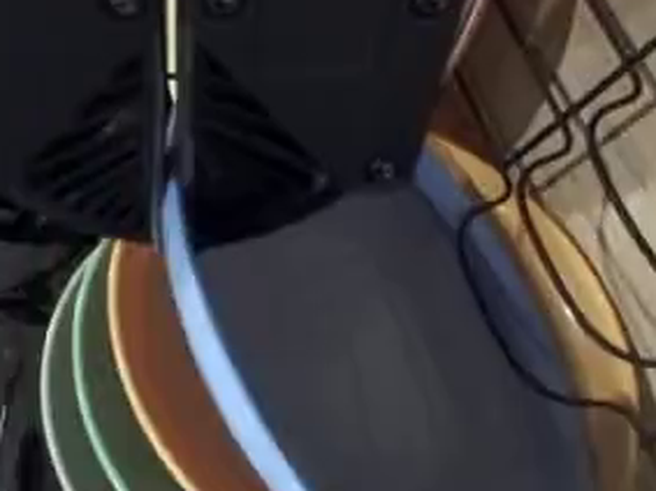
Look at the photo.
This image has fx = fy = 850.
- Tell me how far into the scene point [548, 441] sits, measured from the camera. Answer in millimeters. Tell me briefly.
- Point [548, 441] sits about 266 millimeters away.
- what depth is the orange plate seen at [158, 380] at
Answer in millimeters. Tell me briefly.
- Maybe 233 millimeters.
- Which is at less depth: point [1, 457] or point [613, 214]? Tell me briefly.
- Point [613, 214] is the nearer one.
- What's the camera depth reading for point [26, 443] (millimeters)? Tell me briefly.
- Roughly 2529 millimeters.
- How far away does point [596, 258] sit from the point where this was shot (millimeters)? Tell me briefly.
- Around 320 millimeters.
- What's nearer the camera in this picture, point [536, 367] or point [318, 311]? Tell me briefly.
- Looks like point [318, 311].
